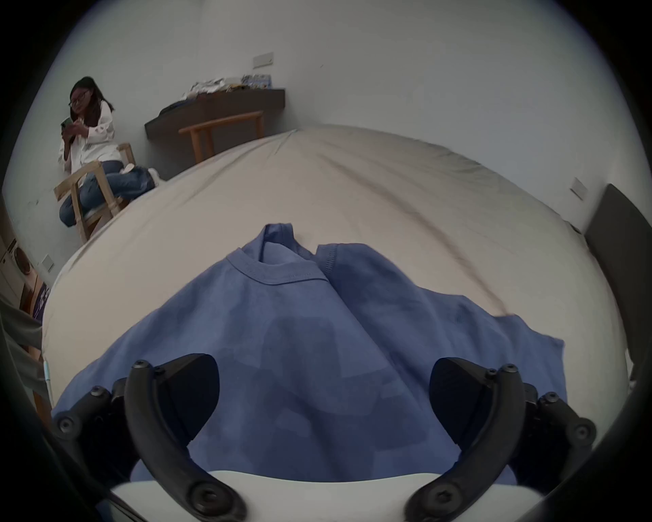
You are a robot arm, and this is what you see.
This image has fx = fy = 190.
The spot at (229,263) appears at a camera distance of 16.6 cm.
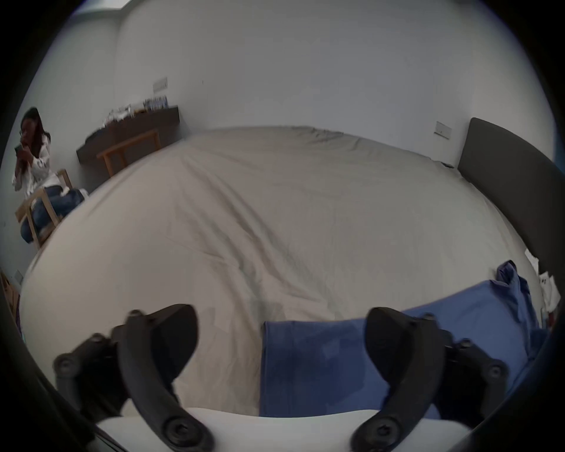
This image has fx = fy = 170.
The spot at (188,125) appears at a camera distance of 101.9 cm.
